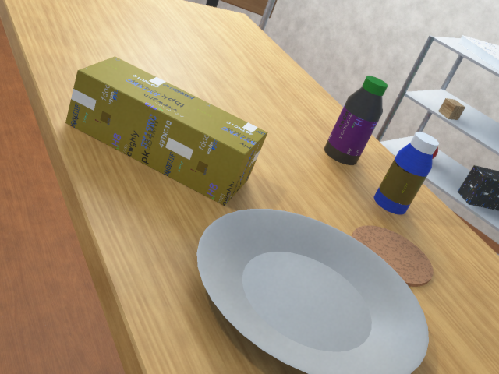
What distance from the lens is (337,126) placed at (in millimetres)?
821

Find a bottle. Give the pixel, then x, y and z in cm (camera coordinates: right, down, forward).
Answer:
(356,122), at (13.9, -8.3, 79.9)

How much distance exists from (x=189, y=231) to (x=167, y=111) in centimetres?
12.9

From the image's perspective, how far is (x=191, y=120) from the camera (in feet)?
2.05

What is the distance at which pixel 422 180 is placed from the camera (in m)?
0.74

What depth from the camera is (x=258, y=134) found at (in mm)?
654

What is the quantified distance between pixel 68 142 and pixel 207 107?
150 millimetres

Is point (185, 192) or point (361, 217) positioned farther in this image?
point (361, 217)

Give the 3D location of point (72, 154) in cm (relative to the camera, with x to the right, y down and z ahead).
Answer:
(-17.6, -3.2, 61.6)

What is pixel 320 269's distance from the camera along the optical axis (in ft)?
1.94

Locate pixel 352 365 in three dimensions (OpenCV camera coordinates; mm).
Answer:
(80, 140, 483)

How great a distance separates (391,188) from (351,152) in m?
0.10

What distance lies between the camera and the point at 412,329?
0.54 metres

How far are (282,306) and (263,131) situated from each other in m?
0.21

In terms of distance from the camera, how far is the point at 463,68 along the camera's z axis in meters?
2.98

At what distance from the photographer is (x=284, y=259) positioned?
0.59 meters

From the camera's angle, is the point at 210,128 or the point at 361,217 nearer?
the point at 210,128

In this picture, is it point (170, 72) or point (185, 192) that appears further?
point (170, 72)
